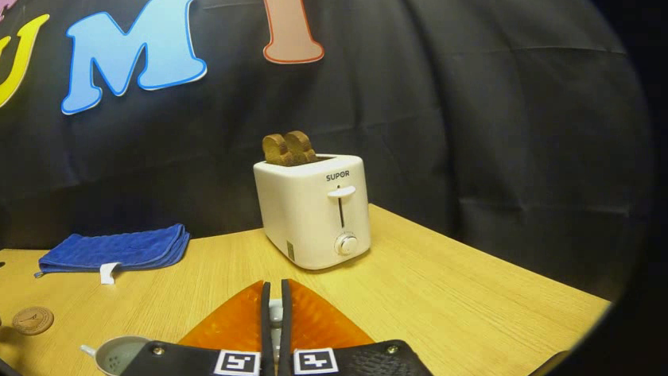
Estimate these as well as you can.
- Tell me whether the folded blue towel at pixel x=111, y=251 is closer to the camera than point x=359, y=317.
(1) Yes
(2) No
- 2
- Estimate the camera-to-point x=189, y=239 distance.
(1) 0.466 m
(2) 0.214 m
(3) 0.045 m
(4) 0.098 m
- 1
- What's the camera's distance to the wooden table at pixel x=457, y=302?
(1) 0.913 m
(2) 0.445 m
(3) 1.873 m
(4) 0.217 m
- 4
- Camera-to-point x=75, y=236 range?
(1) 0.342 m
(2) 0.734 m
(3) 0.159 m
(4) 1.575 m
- 1
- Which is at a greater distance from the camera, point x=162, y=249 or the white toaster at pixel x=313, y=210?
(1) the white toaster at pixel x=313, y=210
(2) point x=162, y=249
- 2
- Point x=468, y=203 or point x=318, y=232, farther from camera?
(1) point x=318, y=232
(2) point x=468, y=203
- 2
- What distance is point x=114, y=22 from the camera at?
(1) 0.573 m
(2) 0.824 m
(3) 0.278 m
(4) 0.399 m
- 3
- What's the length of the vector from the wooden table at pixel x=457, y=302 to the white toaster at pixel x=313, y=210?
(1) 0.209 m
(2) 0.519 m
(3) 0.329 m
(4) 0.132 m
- 1
